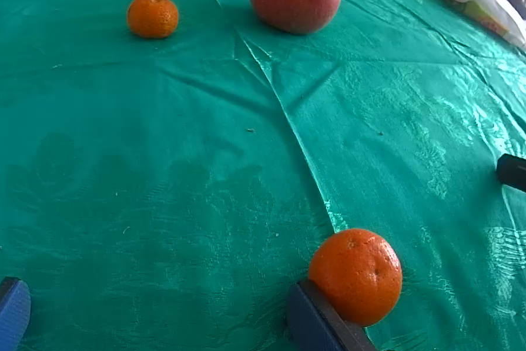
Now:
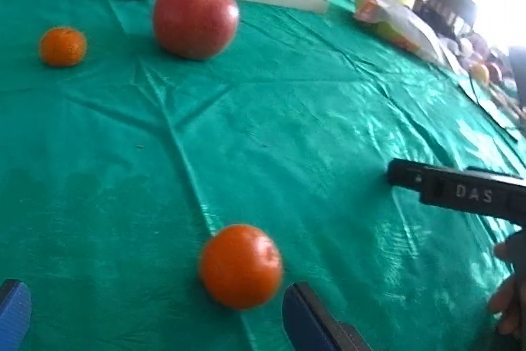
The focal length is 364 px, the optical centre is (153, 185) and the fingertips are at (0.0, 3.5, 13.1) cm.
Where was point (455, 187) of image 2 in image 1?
out of view
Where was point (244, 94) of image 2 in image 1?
[353, 74]
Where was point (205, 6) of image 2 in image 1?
out of view
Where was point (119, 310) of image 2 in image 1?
[235, 330]
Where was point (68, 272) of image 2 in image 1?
[175, 282]
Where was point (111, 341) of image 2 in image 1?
out of view
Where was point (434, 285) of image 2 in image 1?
out of view
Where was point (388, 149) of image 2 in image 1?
[494, 142]
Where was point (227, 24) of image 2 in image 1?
out of view
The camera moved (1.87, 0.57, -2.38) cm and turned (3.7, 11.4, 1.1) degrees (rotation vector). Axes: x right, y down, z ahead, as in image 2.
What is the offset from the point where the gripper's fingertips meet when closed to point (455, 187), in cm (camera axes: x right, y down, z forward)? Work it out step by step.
Match in image 1: out of view, so can't triangulate
Depth ≈ 15.0 cm
Right of the camera ≈ 16.7 cm
Down from the camera ≈ 0.1 cm
Offset = (right, down, depth) − fingertips = (16.7, 0.1, 15.0) − (0.0, 3.5, 13.1) = (16.7, -3.4, 1.9) cm
Is that point where the fingertips would close? no
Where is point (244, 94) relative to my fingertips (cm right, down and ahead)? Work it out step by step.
Match in image 1: (353, 74)
Lens distortion: too large to triangulate
Depth ≈ 24.7 cm
Right of the camera ≈ 6.5 cm
Down from the camera ≈ -6.4 cm
Offset = (right, down, depth) − fingertips = (6.5, -6.4, 24.7) − (0.0, 3.5, 13.1) = (6.5, -9.9, 11.6) cm
Is that point where the fingertips would close? no
